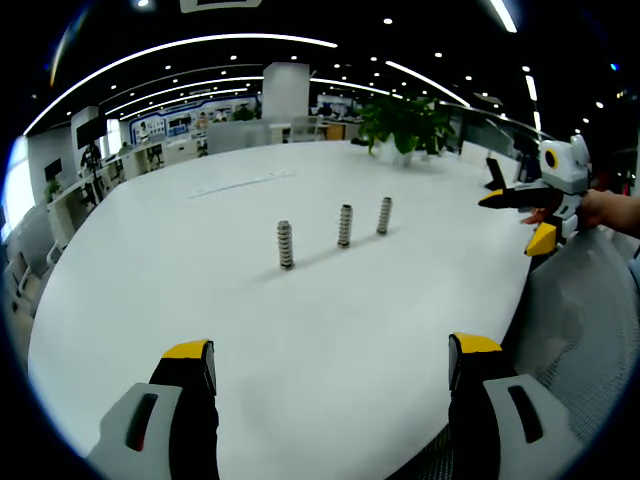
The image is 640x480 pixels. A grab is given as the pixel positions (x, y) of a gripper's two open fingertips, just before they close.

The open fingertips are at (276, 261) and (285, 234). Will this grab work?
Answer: Yes

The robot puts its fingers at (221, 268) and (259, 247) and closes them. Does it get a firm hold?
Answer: No

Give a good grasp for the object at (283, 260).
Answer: [[269, 248], [302, 245]]

